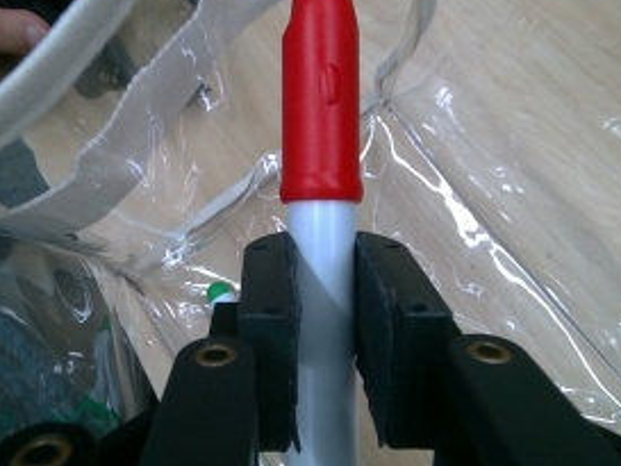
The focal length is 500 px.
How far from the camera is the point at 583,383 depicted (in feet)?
0.89

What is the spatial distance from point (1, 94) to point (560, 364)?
0.28 meters

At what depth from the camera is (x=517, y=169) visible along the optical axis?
1.004 feet

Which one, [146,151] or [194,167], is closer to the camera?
[146,151]

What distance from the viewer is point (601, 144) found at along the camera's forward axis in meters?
0.31

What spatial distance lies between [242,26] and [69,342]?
23.0 centimetres

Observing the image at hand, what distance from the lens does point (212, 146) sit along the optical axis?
31.5 centimetres

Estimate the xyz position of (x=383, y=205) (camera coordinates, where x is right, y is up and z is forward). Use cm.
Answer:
(4.3, 1.6, 30.1)

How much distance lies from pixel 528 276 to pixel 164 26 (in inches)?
11.40

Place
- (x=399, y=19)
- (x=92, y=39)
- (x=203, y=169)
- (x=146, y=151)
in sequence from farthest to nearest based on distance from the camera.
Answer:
(x=399, y=19)
(x=203, y=169)
(x=146, y=151)
(x=92, y=39)

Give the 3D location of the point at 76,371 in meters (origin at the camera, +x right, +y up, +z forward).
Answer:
(-0.147, -0.087, 0.299)

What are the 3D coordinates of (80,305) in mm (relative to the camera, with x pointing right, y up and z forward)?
(-146, -46, 305)

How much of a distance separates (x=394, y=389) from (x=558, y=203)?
265 millimetres

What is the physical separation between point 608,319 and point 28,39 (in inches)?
13.71

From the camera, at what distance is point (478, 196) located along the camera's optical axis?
0.30 metres

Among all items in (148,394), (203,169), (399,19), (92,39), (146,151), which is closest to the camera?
(92,39)

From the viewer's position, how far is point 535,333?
27.9 cm

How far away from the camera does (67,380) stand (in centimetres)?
29.8

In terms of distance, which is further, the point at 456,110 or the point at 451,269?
the point at 456,110

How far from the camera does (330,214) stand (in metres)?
0.10

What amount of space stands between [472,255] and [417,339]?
0.23 meters

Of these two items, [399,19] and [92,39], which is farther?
[399,19]

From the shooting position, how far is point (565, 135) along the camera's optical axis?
31.2cm
